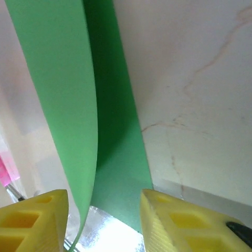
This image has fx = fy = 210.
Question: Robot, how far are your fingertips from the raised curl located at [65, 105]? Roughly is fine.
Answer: approx. 7cm

